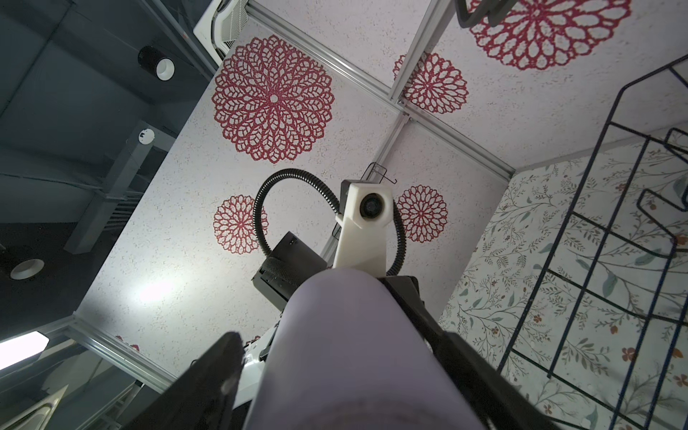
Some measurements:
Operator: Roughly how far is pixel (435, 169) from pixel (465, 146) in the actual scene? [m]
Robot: Approximately 0.11m.
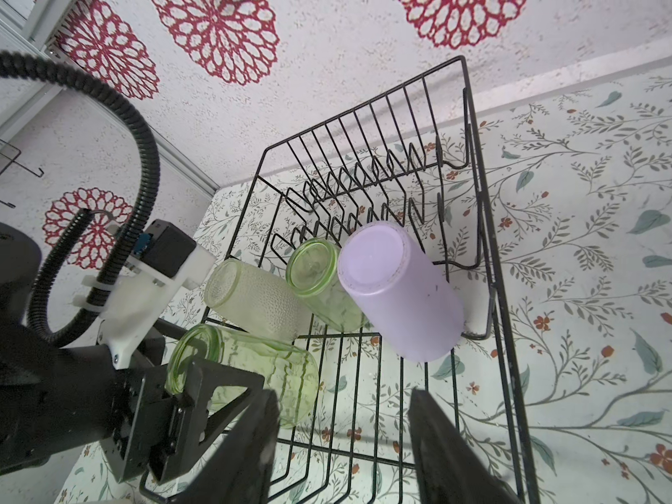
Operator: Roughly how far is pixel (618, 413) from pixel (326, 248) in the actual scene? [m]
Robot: Approximately 0.27m.
